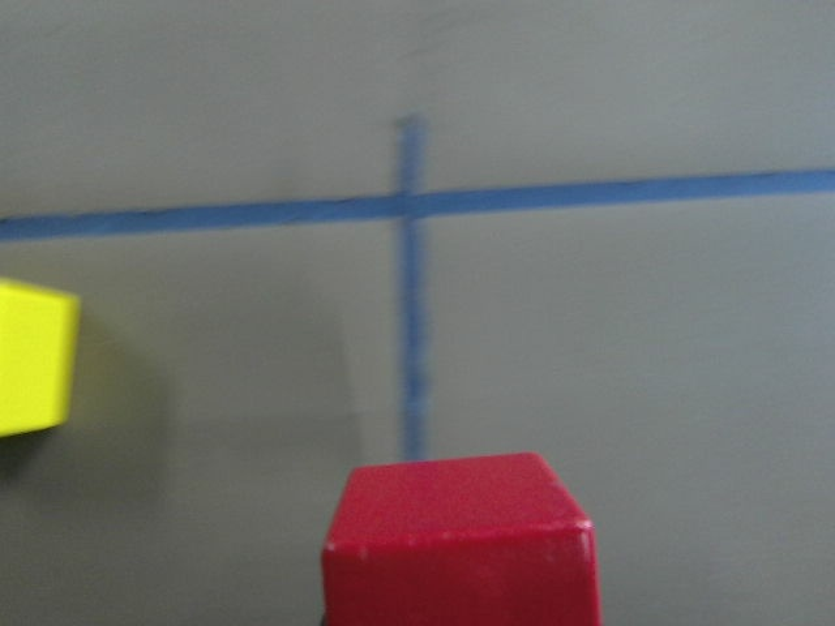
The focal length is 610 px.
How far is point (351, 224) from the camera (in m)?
0.26
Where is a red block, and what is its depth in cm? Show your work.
Location: (459, 541)
Endpoints: (326, 539), (592, 539)
Apparent span = 592 - 326 = 266 px
Actual span ≈ 5.2 cm
Distance = focal length * actual span / apparent span = 610 * 5.2 / 266 = 11.9 cm
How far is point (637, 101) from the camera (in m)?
0.27
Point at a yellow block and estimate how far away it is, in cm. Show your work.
Location: (39, 318)
Endpoints: (39, 287), (39, 428)
Apparent span = 428 - 287 = 141 px
Actual span ≈ 5.5 cm
Distance = focal length * actual span / apparent span = 610 * 5.5 / 141 = 23.8 cm
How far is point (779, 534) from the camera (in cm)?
26.0
